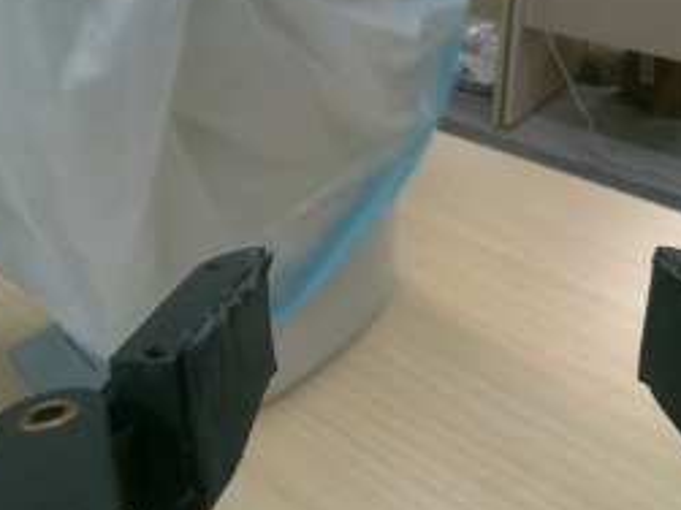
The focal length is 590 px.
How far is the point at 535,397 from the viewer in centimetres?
30.2

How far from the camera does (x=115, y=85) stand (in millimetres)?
182

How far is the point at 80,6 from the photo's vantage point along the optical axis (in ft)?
0.58

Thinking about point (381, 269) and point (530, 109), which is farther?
point (530, 109)

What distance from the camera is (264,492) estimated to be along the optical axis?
0.918 feet

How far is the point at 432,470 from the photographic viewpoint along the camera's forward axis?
10.95 inches

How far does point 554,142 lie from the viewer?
1.72m

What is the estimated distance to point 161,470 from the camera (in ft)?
0.24

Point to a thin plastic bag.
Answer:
(166, 90)

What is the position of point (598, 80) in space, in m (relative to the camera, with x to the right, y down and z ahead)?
(0.918, -0.624, 1.998)

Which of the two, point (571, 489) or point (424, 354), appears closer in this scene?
point (571, 489)

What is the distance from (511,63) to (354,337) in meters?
1.53

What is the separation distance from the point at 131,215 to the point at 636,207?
357mm

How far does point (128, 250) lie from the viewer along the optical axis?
214 millimetres

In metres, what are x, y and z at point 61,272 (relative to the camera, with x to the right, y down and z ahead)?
(-0.109, 0.007, 0.245)

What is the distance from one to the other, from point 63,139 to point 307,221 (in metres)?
0.09

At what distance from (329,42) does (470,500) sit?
0.20 m
